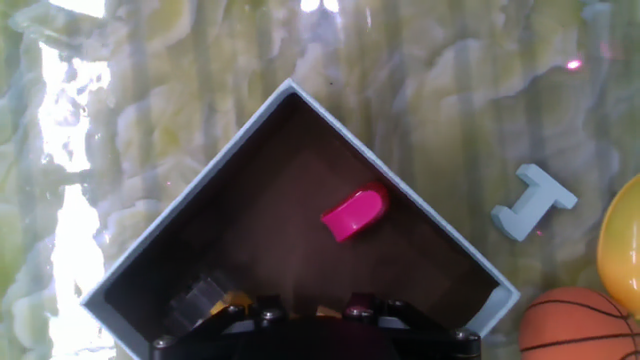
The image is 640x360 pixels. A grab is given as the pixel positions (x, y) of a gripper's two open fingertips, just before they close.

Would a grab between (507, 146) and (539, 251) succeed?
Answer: Yes

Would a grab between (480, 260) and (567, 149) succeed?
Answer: No

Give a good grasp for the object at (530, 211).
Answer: [[496, 174], [556, 229]]

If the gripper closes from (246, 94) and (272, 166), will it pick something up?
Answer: Yes

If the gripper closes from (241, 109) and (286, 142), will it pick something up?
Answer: Yes

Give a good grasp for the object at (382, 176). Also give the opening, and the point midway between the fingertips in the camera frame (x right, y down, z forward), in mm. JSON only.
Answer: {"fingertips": [[296, 69], [299, 134]], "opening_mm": 37, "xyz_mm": [-14, -42, 255]}

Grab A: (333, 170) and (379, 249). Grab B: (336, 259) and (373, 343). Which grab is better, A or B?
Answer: A

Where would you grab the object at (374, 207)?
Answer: [[337, 180], [376, 237]]

